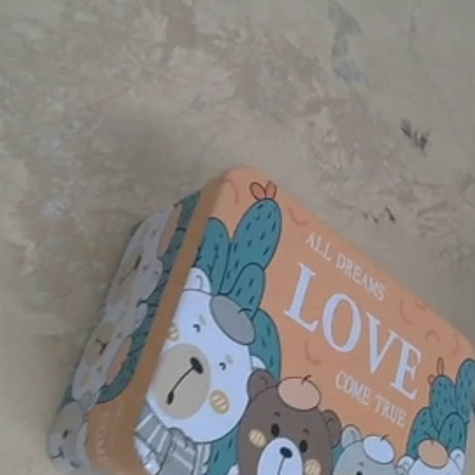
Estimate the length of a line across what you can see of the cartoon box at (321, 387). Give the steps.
True span ≈ 18.4 cm
Opposite edges: (106, 298), (465, 447)
Span in the image = √((465 − 106)² + (447 − 298)²) = 389 px
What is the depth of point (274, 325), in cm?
26.6
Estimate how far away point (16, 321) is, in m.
0.279
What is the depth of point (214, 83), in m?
0.370
